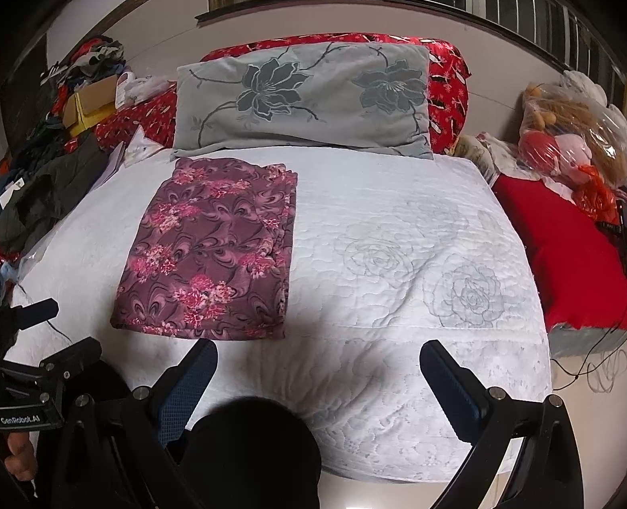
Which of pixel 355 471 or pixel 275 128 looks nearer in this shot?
pixel 355 471

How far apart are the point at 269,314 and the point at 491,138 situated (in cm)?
96.8

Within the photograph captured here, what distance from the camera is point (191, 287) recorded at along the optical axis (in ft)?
0.802

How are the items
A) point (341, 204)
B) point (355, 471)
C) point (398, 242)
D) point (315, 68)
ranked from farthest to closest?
1. point (315, 68)
2. point (341, 204)
3. point (398, 242)
4. point (355, 471)

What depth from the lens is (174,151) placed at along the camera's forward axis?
1.781 feet

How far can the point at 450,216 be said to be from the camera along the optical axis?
0.328m

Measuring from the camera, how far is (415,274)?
25.9 cm

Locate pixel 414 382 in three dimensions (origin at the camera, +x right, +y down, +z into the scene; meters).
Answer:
(0.091, 0.113, 0.185)

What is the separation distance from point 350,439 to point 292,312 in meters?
0.131

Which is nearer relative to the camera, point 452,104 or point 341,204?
point 341,204

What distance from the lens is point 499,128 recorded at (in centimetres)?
68.6

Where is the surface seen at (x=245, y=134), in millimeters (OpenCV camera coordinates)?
(-158, -279, 509)

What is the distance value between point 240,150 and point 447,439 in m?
0.632

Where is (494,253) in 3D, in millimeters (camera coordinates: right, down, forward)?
(252, -5, 277)

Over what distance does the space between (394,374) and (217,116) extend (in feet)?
1.948

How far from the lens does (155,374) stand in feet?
0.627

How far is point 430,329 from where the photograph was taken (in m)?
0.215

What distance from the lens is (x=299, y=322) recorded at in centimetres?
22.8

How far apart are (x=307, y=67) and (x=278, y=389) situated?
1.898 feet

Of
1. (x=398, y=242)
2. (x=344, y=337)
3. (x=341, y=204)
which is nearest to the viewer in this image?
(x=344, y=337)

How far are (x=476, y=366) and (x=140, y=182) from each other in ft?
2.333

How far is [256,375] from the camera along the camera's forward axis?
0.197m

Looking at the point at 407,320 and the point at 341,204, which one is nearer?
the point at 407,320
